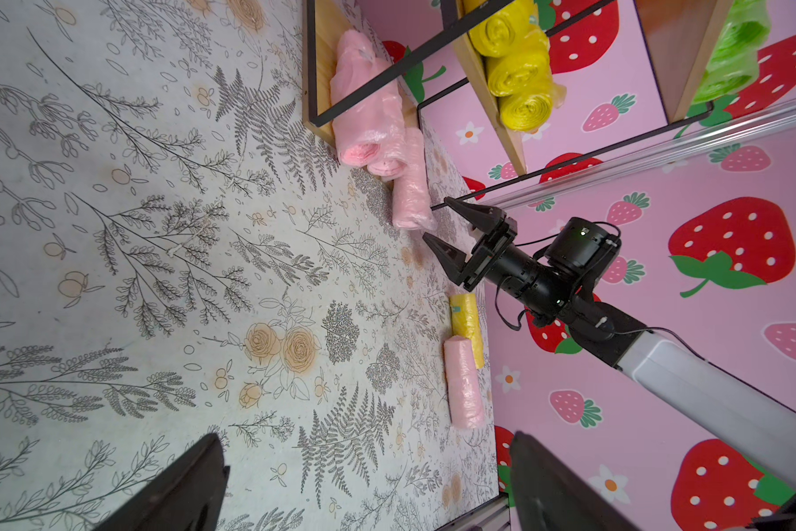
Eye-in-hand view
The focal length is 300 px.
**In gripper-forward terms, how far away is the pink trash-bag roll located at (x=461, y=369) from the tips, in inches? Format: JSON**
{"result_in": 12.3}

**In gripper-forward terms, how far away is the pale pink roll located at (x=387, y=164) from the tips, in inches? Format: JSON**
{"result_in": 13.2}

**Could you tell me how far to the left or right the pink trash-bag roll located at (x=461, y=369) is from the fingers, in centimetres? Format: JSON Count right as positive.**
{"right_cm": 14.8}

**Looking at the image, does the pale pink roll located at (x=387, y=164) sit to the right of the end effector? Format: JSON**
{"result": true}

